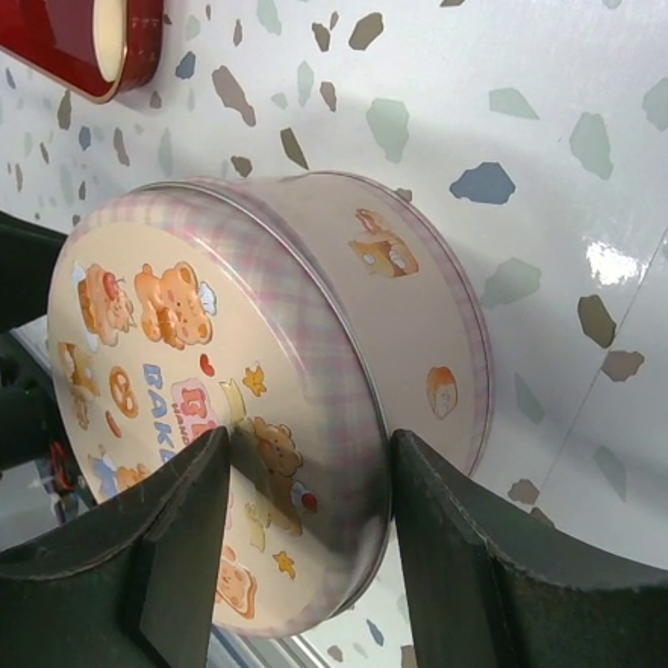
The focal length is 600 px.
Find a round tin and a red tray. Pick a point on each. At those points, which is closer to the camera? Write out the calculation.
Round tin: pixel (297, 314), depth: about 13.0 cm
Red tray: pixel (49, 34), depth: about 32.3 cm
Comparison: 13.0 < 32.3
Closer to the camera: round tin
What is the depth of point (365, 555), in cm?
14.0
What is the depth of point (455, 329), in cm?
16.3
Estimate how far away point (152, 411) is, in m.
0.169
